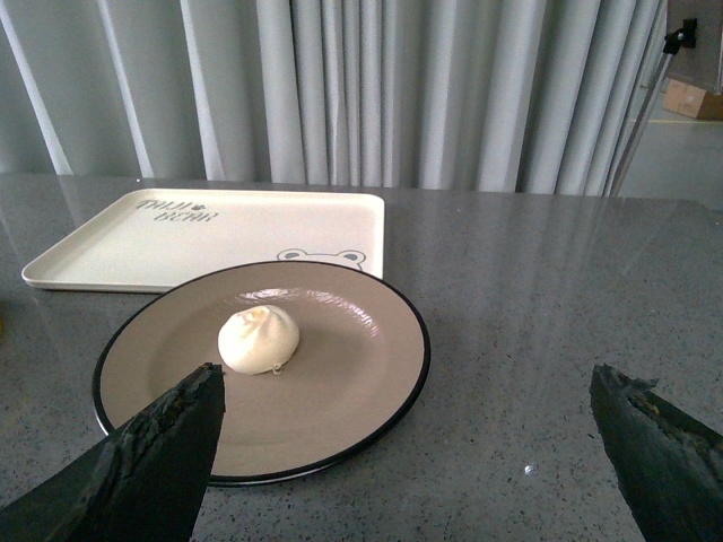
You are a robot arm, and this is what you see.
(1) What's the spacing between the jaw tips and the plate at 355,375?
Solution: Something like 0.218m.
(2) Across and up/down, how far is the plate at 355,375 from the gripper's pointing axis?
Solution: Go 0.013m to the left and 0.147m down.
